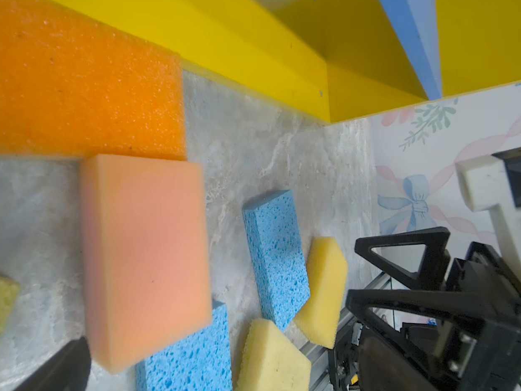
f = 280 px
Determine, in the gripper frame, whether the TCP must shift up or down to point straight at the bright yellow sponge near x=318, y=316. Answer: down
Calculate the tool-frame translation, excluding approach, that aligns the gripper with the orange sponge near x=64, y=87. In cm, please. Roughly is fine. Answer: 7 to the left; 7 up
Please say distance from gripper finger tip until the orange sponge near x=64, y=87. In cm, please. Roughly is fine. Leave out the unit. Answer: 13
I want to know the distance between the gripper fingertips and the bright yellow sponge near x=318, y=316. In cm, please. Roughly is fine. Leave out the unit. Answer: 27
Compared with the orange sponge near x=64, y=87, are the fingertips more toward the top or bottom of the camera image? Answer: bottom
